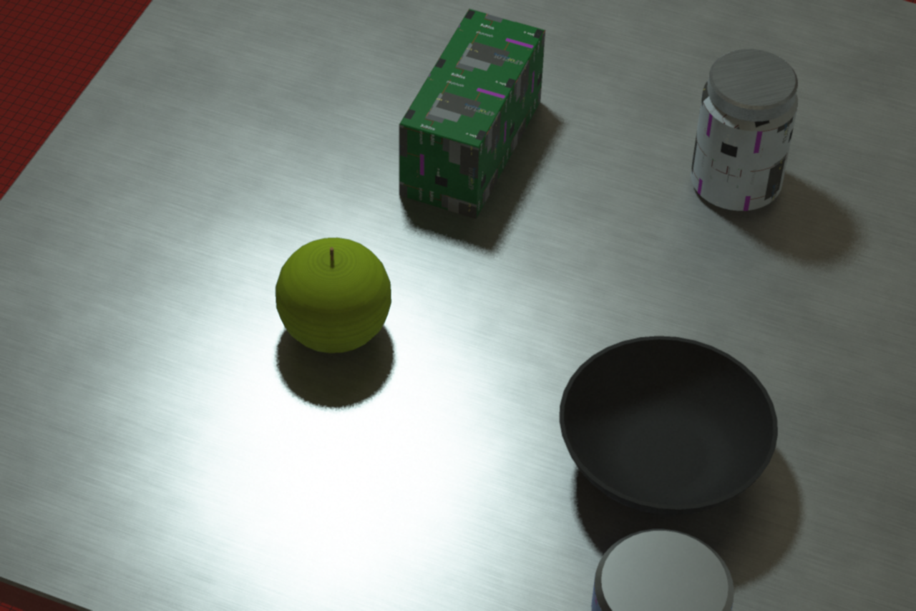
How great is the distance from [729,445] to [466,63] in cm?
34.7

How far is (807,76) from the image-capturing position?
1620mm

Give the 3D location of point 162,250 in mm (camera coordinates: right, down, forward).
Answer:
(-210, -39, 1488)

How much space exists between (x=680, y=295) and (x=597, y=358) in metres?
0.119

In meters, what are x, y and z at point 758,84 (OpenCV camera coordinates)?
(0.209, -0.154, 1.458)

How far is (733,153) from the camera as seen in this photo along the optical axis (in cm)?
147.5

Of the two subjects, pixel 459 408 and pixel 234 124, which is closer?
pixel 459 408

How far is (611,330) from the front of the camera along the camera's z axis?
1448mm

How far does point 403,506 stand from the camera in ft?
4.422

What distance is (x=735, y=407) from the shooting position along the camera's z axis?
1381 millimetres

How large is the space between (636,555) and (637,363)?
0.160 m

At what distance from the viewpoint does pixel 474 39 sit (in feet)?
5.023

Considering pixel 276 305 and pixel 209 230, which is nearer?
pixel 276 305

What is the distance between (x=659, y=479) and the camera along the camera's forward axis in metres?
1.360

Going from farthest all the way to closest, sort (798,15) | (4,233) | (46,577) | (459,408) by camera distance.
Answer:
(798,15), (4,233), (459,408), (46,577)

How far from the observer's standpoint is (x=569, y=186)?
1.538 meters

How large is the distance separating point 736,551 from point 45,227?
0.545m
